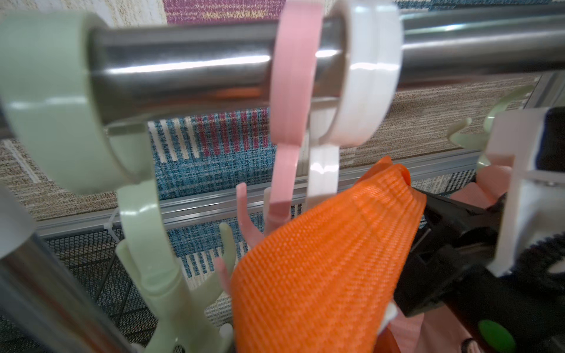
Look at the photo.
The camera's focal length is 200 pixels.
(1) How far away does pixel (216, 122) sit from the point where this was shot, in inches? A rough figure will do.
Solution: 10
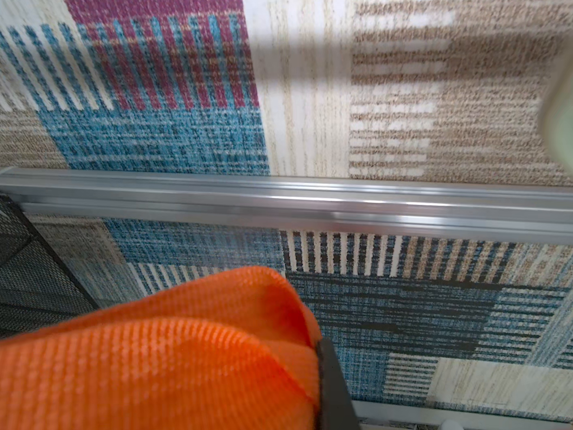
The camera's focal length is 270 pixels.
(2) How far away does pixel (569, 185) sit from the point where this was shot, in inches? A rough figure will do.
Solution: 9
